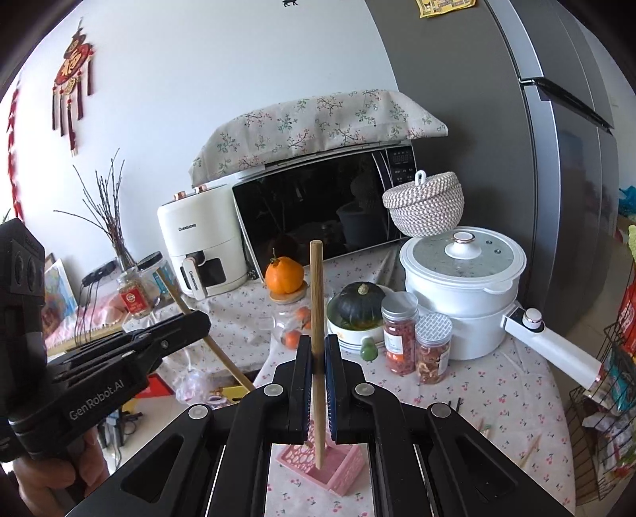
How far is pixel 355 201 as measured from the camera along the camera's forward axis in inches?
21.91

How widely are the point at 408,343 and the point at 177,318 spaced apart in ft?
1.092

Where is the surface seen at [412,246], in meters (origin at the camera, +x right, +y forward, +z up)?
(0.172, 0.431, 0.062)

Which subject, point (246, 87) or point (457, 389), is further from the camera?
point (246, 87)

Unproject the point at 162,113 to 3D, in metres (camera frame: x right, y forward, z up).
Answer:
(-0.578, 0.600, 0.610)

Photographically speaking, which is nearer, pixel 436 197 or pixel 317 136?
pixel 436 197

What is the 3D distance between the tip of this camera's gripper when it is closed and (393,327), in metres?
0.250

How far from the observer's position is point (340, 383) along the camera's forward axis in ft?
0.280

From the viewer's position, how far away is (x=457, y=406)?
1.010 ft

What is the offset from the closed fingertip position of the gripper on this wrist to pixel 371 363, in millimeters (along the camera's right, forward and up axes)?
(98, 314, -123)

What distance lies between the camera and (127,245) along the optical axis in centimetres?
76.3

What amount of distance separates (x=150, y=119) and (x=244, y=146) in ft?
1.967

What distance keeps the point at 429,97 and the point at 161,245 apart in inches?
42.58

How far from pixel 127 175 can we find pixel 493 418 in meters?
1.249

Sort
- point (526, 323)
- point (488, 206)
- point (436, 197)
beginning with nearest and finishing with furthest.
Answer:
point (526, 323)
point (436, 197)
point (488, 206)

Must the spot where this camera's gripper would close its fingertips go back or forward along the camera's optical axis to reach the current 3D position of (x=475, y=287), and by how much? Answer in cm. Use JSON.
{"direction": "forward", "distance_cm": 15.6}

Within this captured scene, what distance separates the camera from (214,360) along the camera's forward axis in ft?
2.214

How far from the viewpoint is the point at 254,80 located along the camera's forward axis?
0.622 metres

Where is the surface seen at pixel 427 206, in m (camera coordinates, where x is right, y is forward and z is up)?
(0.189, 0.391, 0.130)

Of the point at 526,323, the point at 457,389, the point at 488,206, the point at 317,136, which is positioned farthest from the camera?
the point at 488,206

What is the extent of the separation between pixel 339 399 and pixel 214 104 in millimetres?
939

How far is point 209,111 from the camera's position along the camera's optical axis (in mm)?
644

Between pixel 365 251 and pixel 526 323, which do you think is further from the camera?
pixel 365 251

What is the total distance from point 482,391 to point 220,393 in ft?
2.411

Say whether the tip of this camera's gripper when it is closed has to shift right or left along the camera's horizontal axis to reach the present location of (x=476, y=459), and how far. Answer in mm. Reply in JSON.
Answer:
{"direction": "right", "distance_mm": 45}

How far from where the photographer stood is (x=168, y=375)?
2.350 feet

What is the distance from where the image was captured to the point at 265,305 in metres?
0.675
